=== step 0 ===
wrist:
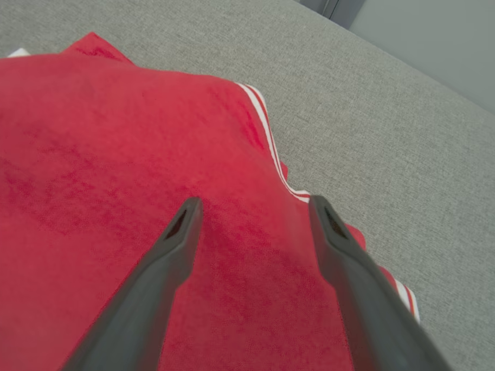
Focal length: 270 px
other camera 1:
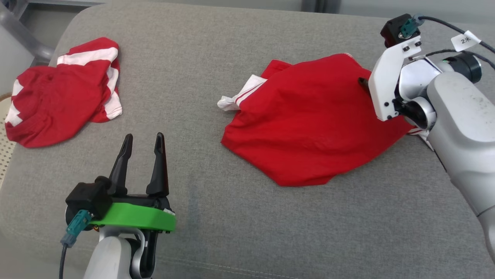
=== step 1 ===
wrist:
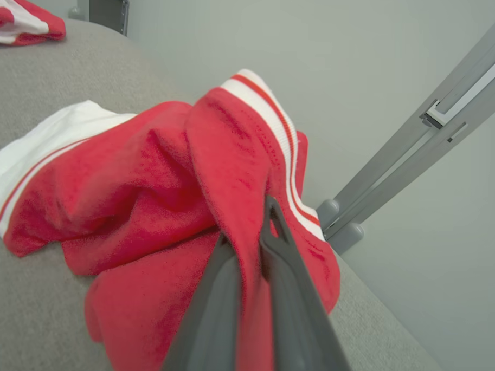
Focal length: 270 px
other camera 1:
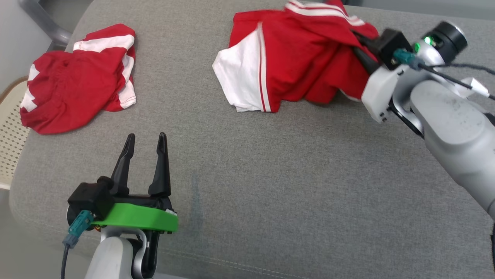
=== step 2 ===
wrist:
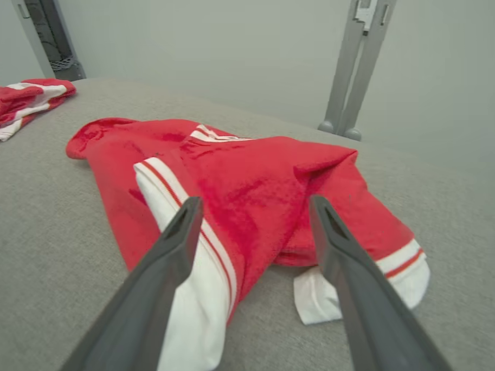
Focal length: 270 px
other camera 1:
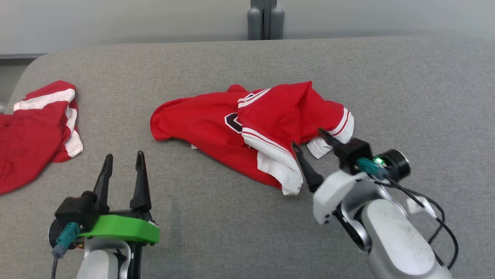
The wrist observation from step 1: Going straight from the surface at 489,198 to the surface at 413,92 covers twenty centimetres.
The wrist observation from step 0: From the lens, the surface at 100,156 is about twelve centimetres away.
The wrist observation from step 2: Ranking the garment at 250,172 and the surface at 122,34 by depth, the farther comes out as the surface at 122,34.
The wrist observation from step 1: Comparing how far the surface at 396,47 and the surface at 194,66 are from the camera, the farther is the surface at 194,66.
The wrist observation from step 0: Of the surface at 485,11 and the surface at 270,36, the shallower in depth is the surface at 270,36.
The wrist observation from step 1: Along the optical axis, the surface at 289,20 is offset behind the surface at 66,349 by thirty-five centimetres.
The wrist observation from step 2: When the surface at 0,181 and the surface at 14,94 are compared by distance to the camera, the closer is the surface at 0,181.
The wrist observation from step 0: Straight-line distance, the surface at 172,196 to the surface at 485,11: fifty-two centimetres.
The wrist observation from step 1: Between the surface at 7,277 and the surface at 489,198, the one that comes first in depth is the surface at 7,277.
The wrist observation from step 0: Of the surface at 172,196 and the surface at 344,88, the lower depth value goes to the surface at 172,196.
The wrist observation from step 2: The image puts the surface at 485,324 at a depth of nineteen centimetres.
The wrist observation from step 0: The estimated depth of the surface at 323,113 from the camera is twenty-one centimetres.
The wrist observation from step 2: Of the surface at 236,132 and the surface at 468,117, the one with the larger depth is the surface at 468,117.
